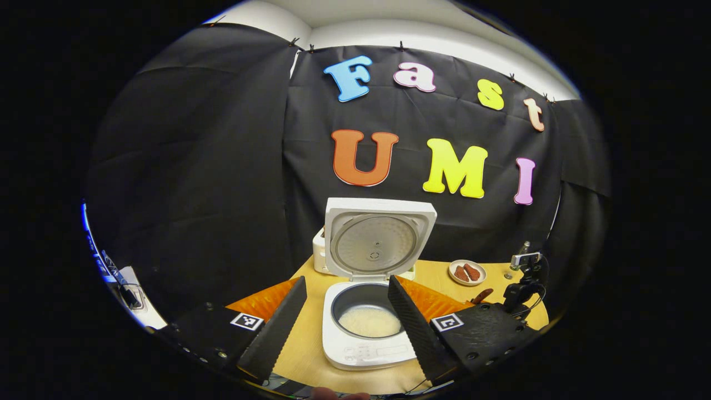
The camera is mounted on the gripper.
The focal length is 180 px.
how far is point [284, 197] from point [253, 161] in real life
0.280 meters
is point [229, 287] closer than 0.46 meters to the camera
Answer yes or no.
No
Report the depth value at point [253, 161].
0.648 meters
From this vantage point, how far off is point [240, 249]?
0.651 meters
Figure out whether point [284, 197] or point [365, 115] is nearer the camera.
Point [365, 115]
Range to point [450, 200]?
0.774 meters
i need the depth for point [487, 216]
0.743 meters
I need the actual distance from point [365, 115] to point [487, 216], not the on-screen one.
0.856 meters
